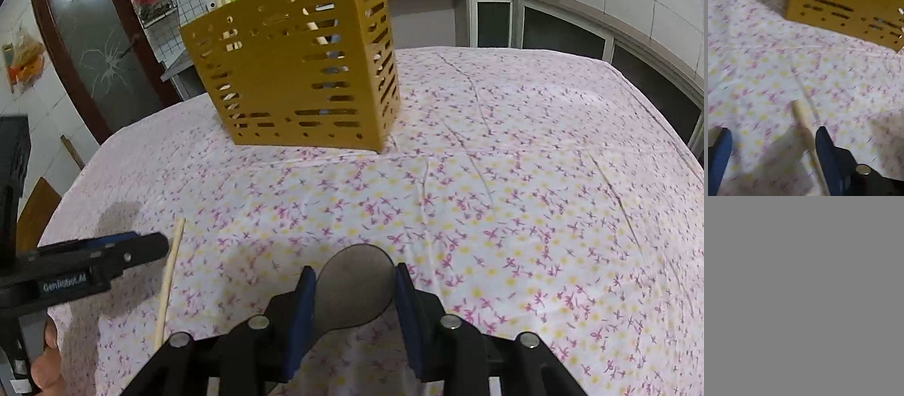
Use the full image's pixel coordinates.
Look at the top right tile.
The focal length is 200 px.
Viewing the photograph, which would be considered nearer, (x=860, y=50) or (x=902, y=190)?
(x=902, y=190)

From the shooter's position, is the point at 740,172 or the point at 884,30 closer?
the point at 740,172

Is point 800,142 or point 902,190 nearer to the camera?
point 902,190

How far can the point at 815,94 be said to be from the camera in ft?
0.52

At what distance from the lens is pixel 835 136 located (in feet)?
0.49

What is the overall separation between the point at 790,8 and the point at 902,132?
0.16 metres

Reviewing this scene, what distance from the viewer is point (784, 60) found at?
0.16 metres

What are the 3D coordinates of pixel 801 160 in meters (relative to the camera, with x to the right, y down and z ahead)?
(-0.002, 0.044, 0.132)

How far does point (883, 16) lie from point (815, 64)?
9.4 cm

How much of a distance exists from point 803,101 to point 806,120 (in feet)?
0.05

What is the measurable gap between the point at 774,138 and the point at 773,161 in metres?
0.02

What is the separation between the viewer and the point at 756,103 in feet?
0.46

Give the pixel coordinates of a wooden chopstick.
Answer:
(815, 161)

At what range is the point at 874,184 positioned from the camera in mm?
73

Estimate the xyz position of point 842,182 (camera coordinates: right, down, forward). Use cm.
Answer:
(1.7, 3.6, 7.8)

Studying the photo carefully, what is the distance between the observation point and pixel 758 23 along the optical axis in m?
0.17

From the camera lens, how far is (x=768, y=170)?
12.2 centimetres

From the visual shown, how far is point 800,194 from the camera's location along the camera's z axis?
122 mm
